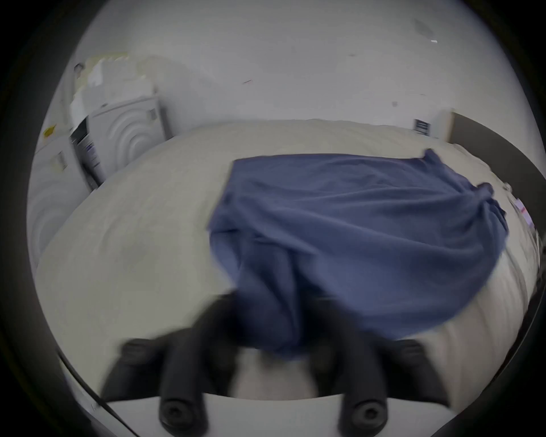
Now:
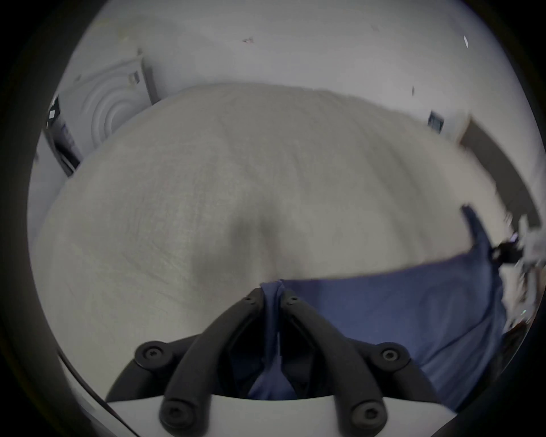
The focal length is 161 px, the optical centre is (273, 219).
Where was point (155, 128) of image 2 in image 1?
[175, 156]
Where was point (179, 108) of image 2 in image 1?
[193, 143]
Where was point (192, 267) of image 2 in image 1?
[206, 216]
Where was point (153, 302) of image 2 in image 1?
[170, 243]
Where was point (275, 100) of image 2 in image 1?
[269, 127]
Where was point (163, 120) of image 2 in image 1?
[181, 151]
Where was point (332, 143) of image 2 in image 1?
[314, 143]
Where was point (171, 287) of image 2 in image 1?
[187, 230]
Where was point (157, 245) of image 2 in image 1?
[180, 210]
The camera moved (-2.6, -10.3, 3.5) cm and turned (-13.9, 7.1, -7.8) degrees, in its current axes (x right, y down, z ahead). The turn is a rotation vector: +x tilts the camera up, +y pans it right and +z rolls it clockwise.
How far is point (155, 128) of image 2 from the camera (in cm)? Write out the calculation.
In image 1: (175, 156)
Lens distortion: too large to triangulate
Depth ≈ 27.8 cm
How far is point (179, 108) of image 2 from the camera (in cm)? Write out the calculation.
In image 1: (193, 143)
Lens distortion: too large to triangulate
Depth ≈ 35.2 cm
